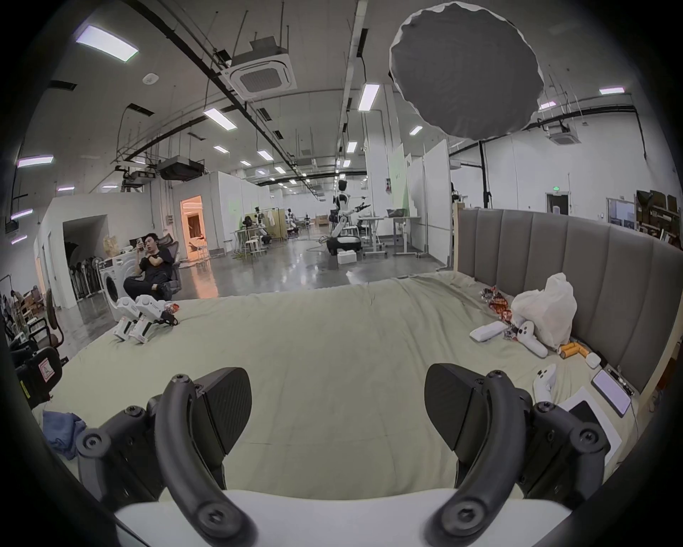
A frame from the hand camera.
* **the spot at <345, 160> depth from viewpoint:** 21.6 feet
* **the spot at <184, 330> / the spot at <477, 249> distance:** 4.4 feet
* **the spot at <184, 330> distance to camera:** 2.1 feet
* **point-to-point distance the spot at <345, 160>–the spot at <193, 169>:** 17.6 feet
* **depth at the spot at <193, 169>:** 16.3 feet
